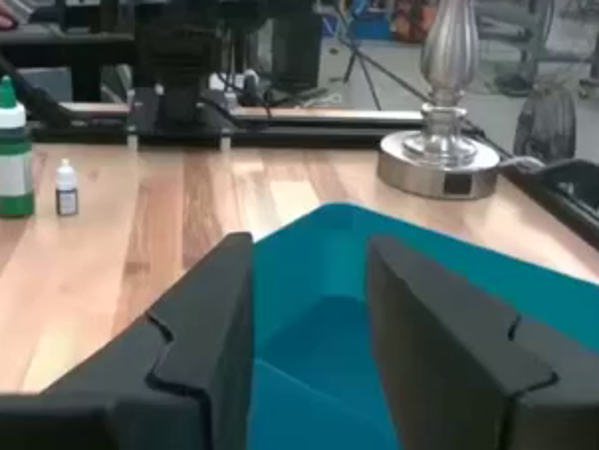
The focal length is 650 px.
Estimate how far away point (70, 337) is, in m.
0.40
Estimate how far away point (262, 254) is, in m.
0.39
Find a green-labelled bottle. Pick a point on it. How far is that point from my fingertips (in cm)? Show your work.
Where the fingertips would meet: pixel (310, 256), depth ≈ 10.9 cm
Green-labelled bottle: pixel (10, 135), depth ≈ 53.4 cm
Forward = object depth - fingertip depth = 53.4 - 10.9 = 42.5 cm
Right of the fingertips ≈ -20.7 cm
Down from the fingertips ≈ -2.8 cm
Distance = √(forward² + right² + down²) = √(42.5² + (-20.7)² + (-2.8)²) = 47.4 cm
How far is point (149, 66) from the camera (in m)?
0.73
